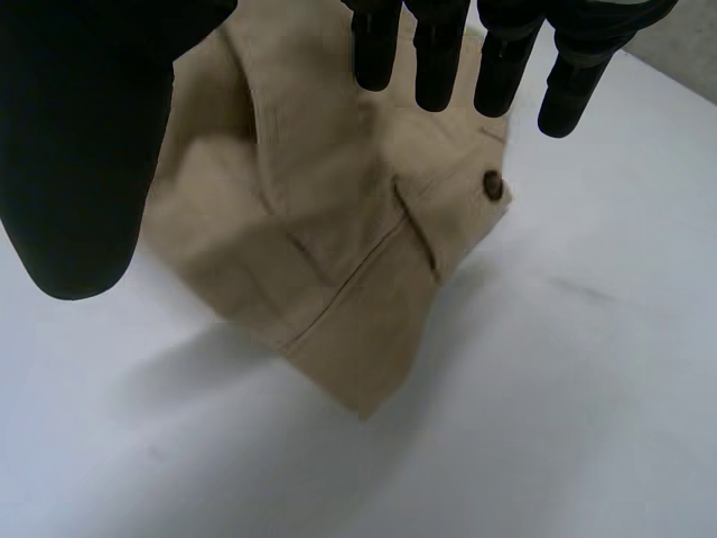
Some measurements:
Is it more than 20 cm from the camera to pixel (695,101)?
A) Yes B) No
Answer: A) Yes
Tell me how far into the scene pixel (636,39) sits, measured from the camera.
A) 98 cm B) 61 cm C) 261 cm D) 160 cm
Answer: B) 61 cm
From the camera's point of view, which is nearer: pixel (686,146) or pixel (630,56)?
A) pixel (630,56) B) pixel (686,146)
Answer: B) pixel (686,146)
